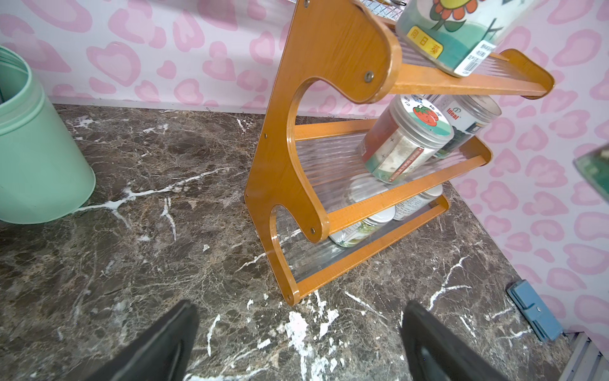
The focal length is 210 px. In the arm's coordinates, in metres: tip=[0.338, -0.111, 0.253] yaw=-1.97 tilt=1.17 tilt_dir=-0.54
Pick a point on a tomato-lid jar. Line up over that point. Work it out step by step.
Tomato-lid jar: pixel (404, 145)
Spot straight below the gripper: (236, 350)
Error right in the picture ≈ 0.142 m
Error up in the picture ≈ 0.179 m
Picture right, in the arm's axes = (cos(yaw), sin(yaw)) = (cos(-1.97), sin(-1.97)) = (-0.389, -0.921)
Picture up, in the arm's axes = (-sin(yaw), cos(yaw)) = (0.921, -0.389)
Move = error right × picture right + error up × picture up = 0.142 × (-0.389, -0.921) + 0.179 × (0.921, -0.389) = (0.110, -0.200) m
New position = tip + move = (0.338, -0.111) + (0.110, -0.200) = (0.448, -0.311) m
Length of the move = √(0.110² + (-0.200)²) = 0.228 m
Already lined up (within 0.02 m)? 0.228 ≥ 0.02, so no
